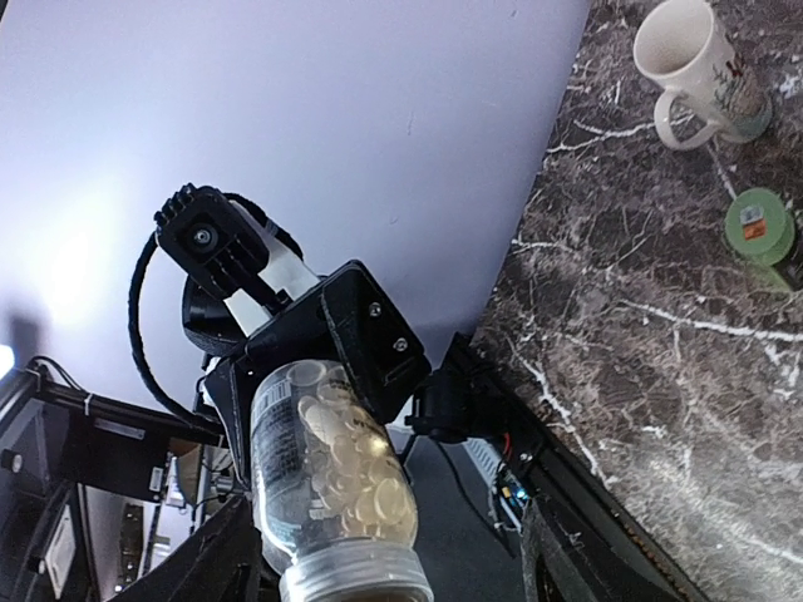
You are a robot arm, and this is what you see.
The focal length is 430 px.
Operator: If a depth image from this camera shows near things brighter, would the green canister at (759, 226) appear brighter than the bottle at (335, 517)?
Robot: no
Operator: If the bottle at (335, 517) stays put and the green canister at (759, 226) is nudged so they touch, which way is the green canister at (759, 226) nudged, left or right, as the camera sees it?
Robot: left
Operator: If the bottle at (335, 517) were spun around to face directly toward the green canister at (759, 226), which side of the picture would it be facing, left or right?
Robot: right
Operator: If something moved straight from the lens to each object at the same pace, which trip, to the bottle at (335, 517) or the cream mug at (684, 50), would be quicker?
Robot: the bottle
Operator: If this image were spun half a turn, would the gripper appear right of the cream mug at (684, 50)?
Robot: yes
